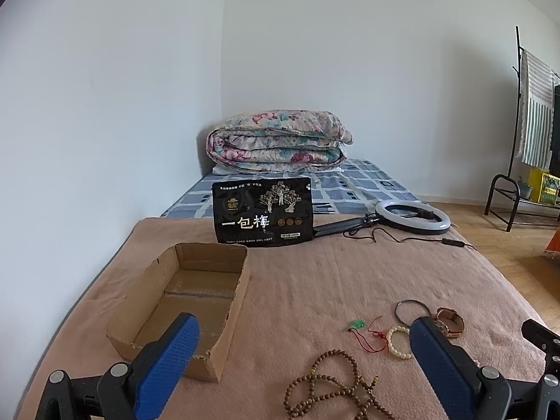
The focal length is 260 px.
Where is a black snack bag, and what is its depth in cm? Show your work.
Pixel: (258, 211)
Edge pixels: (213, 215), (312, 210)
Apparent size = √((312 − 213)² + (215 − 210)²) = 99 px
True size ≈ 23.3 cm
Depth = focal length × true size / apparent size = 260 × 23.3 / 99 = 61.2 cm
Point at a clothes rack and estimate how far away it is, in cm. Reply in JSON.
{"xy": [514, 194], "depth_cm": 151.1}
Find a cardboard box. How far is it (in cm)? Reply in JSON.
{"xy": [197, 278], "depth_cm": 47.0}
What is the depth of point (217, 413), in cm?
24.7
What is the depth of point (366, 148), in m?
1.72
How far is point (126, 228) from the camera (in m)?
0.61
